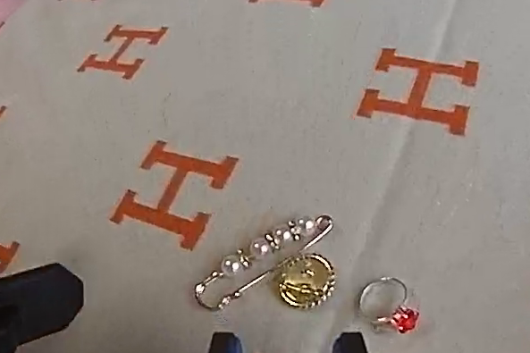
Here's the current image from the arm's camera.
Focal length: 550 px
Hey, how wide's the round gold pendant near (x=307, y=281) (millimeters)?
Best guess: 21 mm.

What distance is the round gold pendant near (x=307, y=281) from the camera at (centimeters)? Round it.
Somewhere near 18 cm.

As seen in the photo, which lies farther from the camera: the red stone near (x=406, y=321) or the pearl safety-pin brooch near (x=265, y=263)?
The pearl safety-pin brooch, it's more distant.

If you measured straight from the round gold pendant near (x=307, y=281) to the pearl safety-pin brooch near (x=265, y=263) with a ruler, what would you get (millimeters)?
That's roughly 18 mm.

